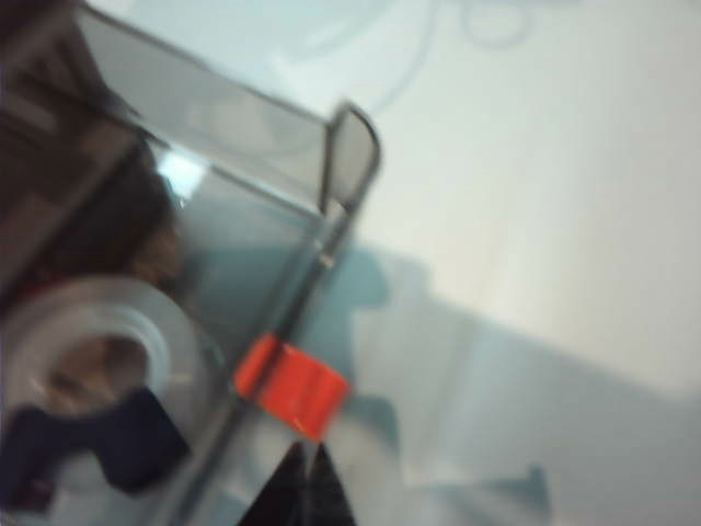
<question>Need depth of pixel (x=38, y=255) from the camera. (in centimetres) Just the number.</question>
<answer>16.0</answer>
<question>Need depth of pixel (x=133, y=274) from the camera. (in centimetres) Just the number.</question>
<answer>20.3</answer>
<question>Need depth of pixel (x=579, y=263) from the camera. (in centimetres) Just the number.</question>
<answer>23.5</answer>
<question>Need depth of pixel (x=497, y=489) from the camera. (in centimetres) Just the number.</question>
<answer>18.7</answer>
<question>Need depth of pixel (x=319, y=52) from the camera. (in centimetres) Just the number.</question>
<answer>26.9</answer>
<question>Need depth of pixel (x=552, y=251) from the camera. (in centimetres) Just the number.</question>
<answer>23.5</answer>
